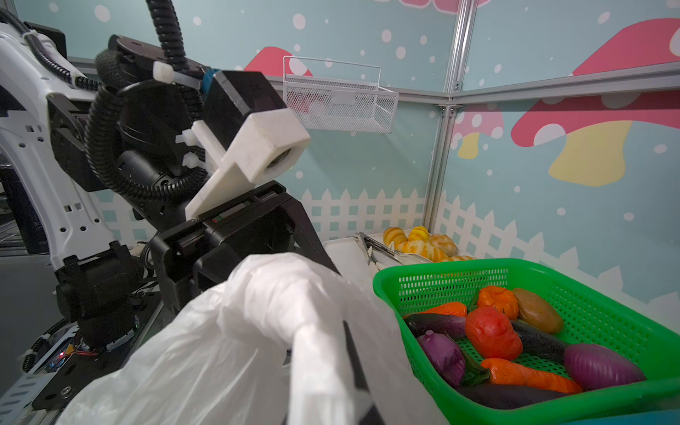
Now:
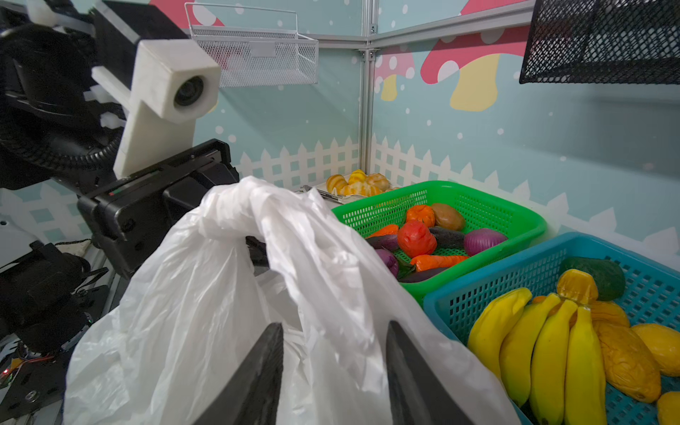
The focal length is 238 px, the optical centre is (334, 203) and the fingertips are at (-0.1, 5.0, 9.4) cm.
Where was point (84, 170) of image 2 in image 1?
[154, 199]
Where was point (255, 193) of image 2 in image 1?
[292, 290]
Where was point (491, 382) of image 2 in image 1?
out of view
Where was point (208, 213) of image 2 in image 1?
[233, 299]
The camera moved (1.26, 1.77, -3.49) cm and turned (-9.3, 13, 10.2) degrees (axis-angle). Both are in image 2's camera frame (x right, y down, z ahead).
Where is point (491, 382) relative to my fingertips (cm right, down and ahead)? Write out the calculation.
Same point in image 1: out of view, so can't triangulate
Estimated depth ≈ 9.8 cm
Right of the camera ≈ 6.5 cm
Down from the camera ≈ 6.9 cm
From the fingertips = (right, down, depth) - fingertips = (6.5, 6.9, 9.8) - (-0.1, 5.0, 9.4) = (6.6, 1.9, 0.4) cm
Is that point where the fingertips would close? no
